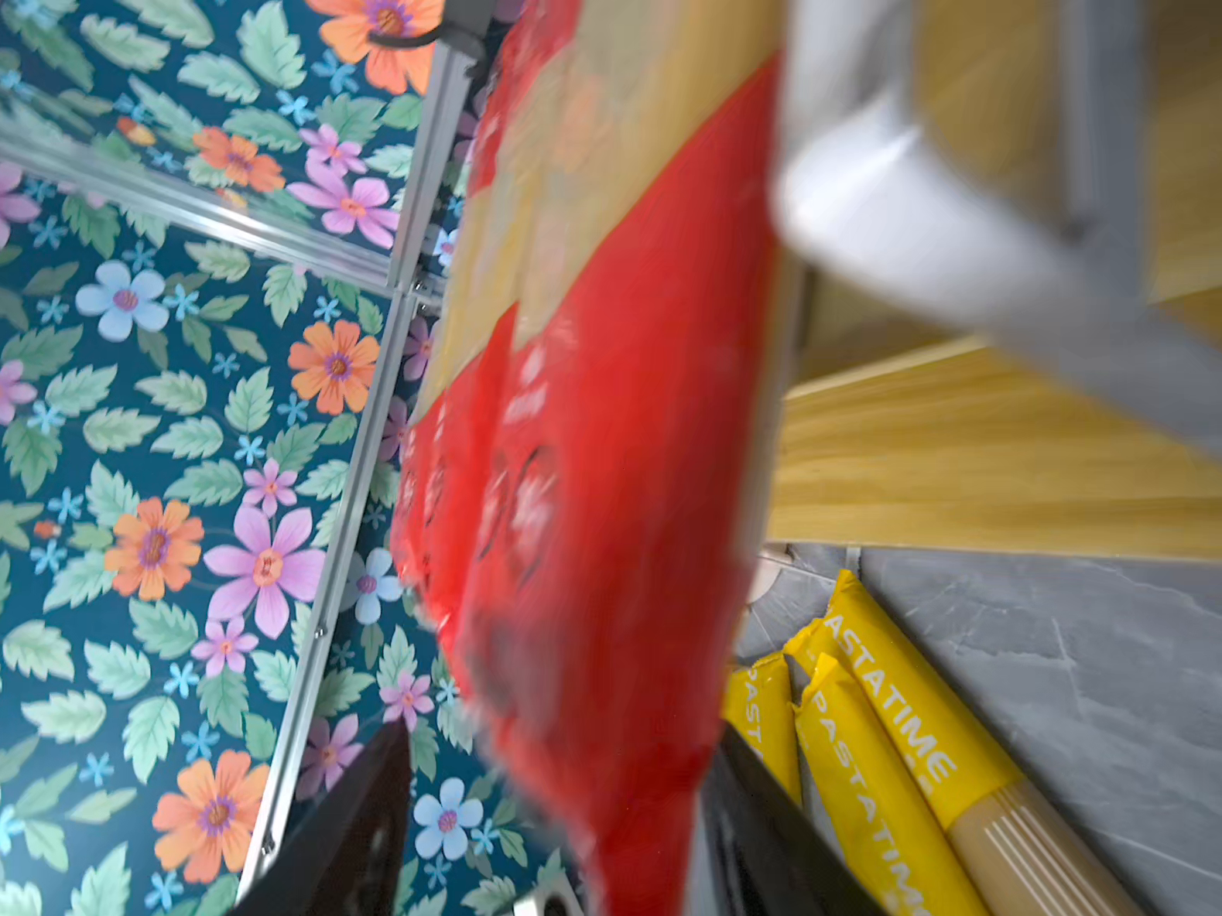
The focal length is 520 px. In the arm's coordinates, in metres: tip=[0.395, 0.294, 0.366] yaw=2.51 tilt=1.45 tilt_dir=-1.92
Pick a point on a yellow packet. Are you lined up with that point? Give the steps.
Yellow packet: at (895, 845)
Where the gripper would land, going straight down: (543, 744)
Offset right in the picture ≈ -0.171 m (measured parallel to the ground, though from here the point appears right of the landing spot)
Offset up in the picture ≈ 0.034 m (measured parallel to the ground, though from here the point appears below the landing spot)
Picture right, in the arm's axes = (cos(yaw), sin(yaw)) = (cos(2.51), sin(2.51)) = (-0.807, 0.590)
Picture up, in the arm's axes = (-sin(yaw), cos(yaw)) = (-0.590, -0.807)
Move = offset right * picture right + offset up * picture up = -0.171 * (-0.807, 0.590) + 0.034 * (-0.590, -0.807) = (0.118, -0.128) m
Goal = tip + move = (0.395, 0.294) + (0.118, -0.128) = (0.513, 0.166) m
Distance to move = sqrt(0.118^2 + (-0.128)^2) = 0.174 m
Lined up (within 0.02 m)? 0.174 >= 0.02, so no
